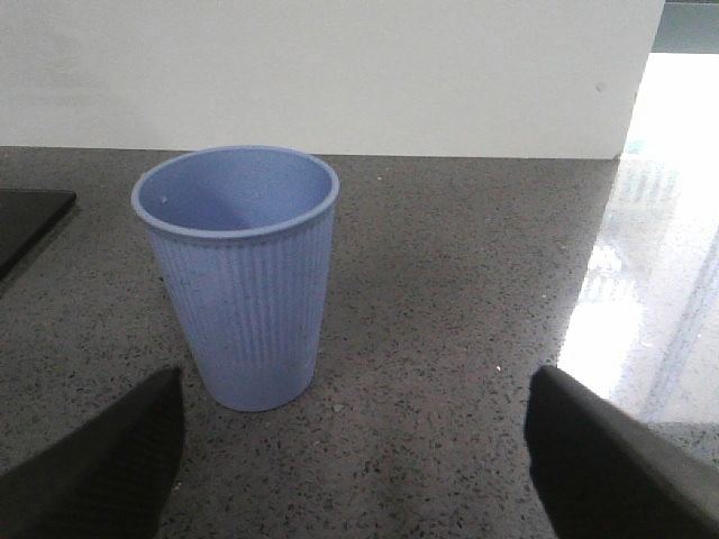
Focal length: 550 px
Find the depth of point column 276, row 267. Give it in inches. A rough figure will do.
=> 8 in
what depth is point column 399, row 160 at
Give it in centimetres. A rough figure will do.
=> 51 cm
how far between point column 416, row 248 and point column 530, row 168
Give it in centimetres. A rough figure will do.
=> 17 cm
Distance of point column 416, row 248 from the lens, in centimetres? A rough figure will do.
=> 39 cm
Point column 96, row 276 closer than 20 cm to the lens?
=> no
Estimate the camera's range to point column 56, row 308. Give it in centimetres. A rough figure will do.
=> 33 cm
